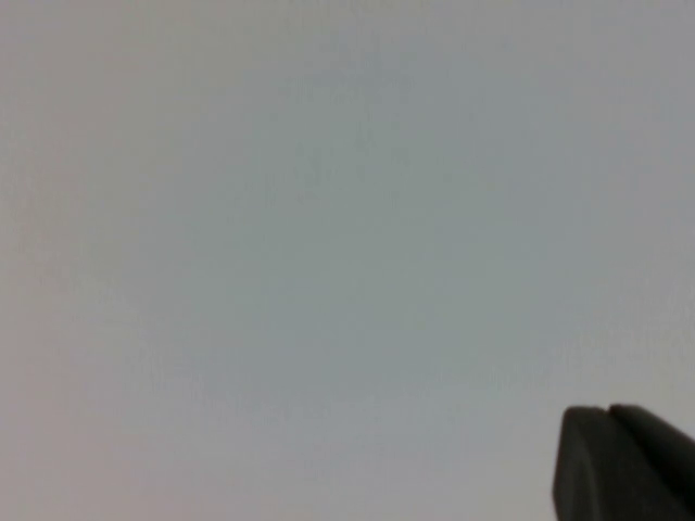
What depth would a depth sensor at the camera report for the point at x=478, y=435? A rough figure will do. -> 0.42 m
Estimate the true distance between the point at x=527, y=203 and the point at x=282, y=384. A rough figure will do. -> 0.19 m
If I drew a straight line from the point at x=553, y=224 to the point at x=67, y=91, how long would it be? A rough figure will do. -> 0.30 m
